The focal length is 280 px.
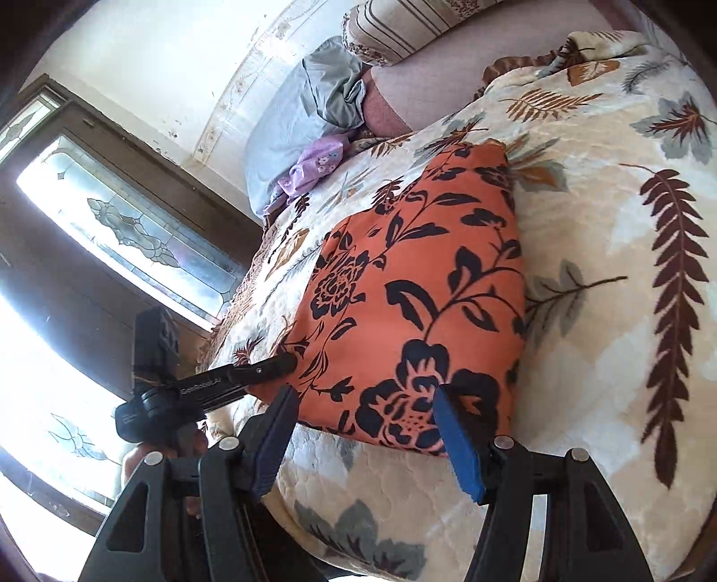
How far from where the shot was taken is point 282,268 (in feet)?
1.914

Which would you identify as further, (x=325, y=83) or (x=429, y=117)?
(x=325, y=83)

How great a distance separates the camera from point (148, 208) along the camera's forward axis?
0.870m

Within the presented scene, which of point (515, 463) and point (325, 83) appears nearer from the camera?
point (515, 463)

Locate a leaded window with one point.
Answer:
(112, 223)

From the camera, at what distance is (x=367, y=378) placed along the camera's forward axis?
168 millimetres

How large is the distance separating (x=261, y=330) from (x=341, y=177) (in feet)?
1.373

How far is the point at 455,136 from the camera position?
36.8cm

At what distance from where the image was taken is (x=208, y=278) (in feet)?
3.524

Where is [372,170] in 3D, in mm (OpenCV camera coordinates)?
(19, -309, 531)

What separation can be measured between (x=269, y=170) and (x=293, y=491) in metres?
0.900

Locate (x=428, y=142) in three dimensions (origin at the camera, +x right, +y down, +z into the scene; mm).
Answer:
(120, -321, 429)

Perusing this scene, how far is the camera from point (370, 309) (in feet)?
0.621

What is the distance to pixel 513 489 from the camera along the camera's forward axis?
54 millimetres

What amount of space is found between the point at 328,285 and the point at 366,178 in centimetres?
37.2

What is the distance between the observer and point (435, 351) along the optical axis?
0.468ft

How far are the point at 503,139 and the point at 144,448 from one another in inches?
19.59

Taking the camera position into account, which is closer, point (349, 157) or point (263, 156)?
point (349, 157)
